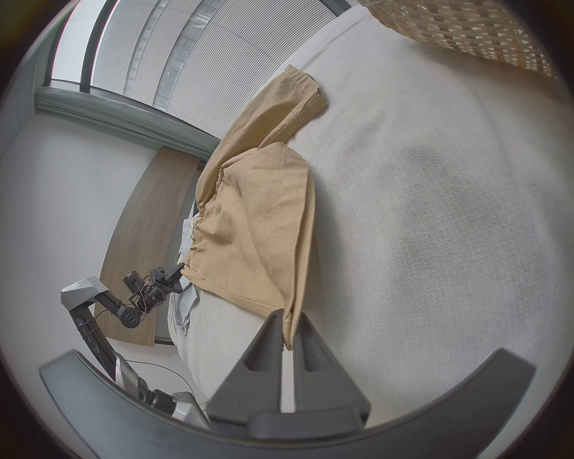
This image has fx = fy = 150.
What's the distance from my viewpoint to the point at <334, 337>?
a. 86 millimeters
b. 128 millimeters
a
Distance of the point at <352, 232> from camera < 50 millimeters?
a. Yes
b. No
b
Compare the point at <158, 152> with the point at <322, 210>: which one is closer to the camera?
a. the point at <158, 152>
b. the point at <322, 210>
b
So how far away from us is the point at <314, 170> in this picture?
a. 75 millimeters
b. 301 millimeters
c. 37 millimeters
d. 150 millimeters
d
